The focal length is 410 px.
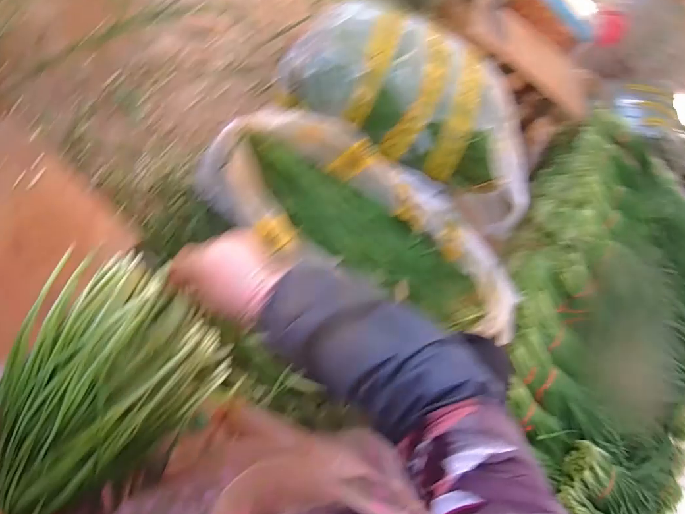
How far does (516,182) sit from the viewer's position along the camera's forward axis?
2.838 feet

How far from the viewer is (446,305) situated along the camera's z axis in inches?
30.63

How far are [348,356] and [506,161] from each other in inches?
29.27

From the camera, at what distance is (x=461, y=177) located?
92.3 centimetres

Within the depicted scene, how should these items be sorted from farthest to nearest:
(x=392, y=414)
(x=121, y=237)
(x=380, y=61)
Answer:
(x=380, y=61)
(x=121, y=237)
(x=392, y=414)

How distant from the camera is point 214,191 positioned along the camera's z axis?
0.718m

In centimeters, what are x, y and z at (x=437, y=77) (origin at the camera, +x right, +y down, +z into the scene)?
(24.0, -42.7, 88.4)

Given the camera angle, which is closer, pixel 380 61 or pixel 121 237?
pixel 121 237

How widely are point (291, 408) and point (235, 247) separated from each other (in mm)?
433

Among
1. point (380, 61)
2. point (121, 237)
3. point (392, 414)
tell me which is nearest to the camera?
point (392, 414)

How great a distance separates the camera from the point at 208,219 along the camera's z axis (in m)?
0.790

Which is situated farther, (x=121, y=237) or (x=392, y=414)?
(x=121, y=237)

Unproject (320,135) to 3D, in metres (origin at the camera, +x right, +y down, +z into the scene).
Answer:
(-0.037, -0.240, 0.775)

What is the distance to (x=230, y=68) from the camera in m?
0.997

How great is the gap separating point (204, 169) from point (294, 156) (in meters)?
0.172

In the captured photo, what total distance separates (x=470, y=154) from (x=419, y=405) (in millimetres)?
738

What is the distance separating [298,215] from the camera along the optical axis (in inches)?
29.23

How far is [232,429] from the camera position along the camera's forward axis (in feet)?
1.646

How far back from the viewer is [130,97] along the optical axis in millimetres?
860

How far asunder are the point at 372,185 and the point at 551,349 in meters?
0.515

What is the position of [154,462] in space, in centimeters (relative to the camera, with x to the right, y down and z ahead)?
(-19.5, 22.1, 35.8)

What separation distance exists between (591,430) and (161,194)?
1.121 meters
